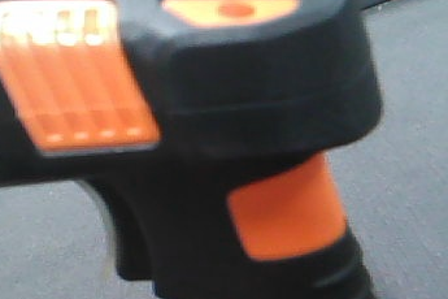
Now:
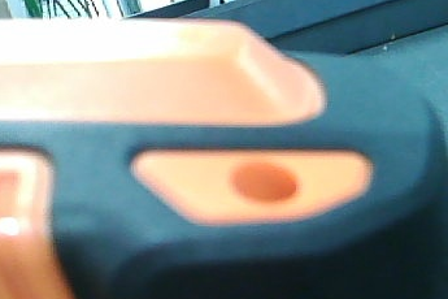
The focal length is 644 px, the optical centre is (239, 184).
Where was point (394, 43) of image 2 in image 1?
[388, 3]
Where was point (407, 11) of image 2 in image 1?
out of view
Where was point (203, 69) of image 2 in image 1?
out of view
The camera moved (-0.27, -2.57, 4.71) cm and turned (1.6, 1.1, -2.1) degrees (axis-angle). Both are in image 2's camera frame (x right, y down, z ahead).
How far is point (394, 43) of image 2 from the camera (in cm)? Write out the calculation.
Match in image 1: (388, 3)
Lens distortion: small
Without the rotation = (388, 3) rotated by (-1.6, -1.1, 2.1) degrees = (380, 28)
Shift in y = 28 - 43 = -15 px
Pixels from centre = 28 - 184 = -156 px
Depth = (focal length * move down - pixels from centre * move ahead) / shift = (644 * (-2.57) - (-156) * 4.71) / (-15) = (-1655.08 - (-734.76)) / (-15) = -920.32 / (-15) = 61.4 cm
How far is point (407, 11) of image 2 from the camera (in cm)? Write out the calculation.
Match in image 1: out of view, so can't triangulate
Depth ≈ 62.5 cm
